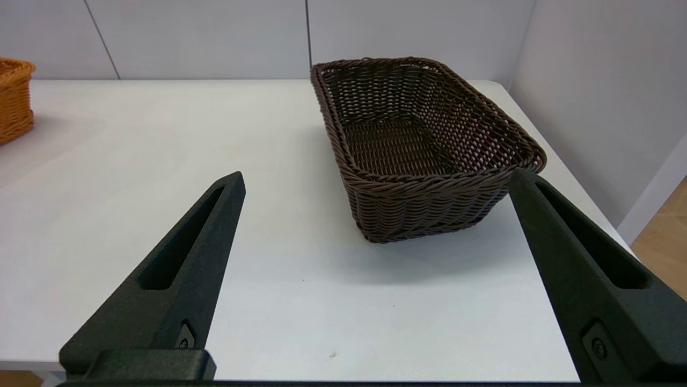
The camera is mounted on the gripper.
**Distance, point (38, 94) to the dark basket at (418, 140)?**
about 73.4 cm

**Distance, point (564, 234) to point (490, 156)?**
about 30.5 cm

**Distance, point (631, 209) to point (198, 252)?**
about 47.7 cm

